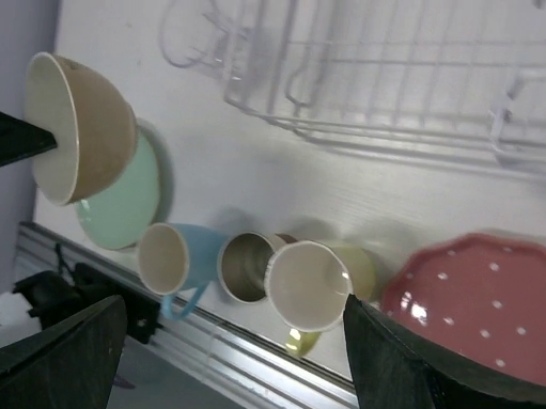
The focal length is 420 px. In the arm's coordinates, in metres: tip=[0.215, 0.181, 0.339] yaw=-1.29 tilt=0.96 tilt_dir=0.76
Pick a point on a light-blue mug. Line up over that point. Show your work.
Light-blue mug: pixel (176, 253)
Where the gripper would land: (422, 256)
Gap right in the picture ≈ -0.270 m
Gap up in the picture ≈ -0.003 m
Picture right, in the arm's axes = (cos(yaw), sin(yaw)) = (cos(-1.29), sin(-1.29)) = (0.277, -0.961)
Picture up, in the arm's axes = (-sin(yaw), cos(yaw)) = (0.961, 0.277)
Move = gap right × picture right + gap up × picture up = -0.270 × (0.277, -0.961) + (-0.003) × (0.961, 0.277) = (-0.078, 0.259) m
New position = tip + move = (0.215, 0.181) + (-0.078, 0.259) = (0.137, 0.440) m
Length of the move = √((-0.078)² + 0.259²) = 0.270 m
Lined up before the move (within 0.02 m)? 0.270 ≥ 0.02, so no
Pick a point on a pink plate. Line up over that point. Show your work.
Pink plate: pixel (497, 299)
Where the gripper would land: (422, 256)
Gap right in the picture ≈ 0.065 m
Gap up in the picture ≈ -0.038 m
Picture right, in the arm's axes = (cos(yaw), sin(yaw)) = (cos(-1.29), sin(-1.29)) = (0.277, -0.961)
Picture up, in the arm's axes = (-sin(yaw), cos(yaw)) = (0.961, 0.277)
Move = gap right × picture right + gap up × picture up = 0.065 × (0.277, -0.961) + (-0.038) × (0.961, 0.277) = (-0.019, -0.073) m
New position = tip + move = (0.215, 0.181) + (-0.019, -0.073) = (0.196, 0.108) m
Length of the move = √((-0.019)² + (-0.073)²) = 0.075 m
Lined up before the move (within 0.02 m)? 0.075 ≥ 0.02, so no
